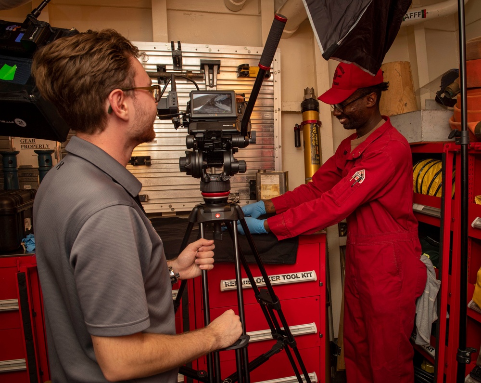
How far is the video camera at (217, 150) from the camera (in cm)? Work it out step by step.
Edge pixels: (219, 90), (219, 195)
Actual span ≈ 39.9 cm
Span in pixels = 195 - 90 = 105 px
Focal length ≈ 330 px
Distance = focal length · actual span / span in pixels = 330 · 39.9 / 105 = 125.4 cm
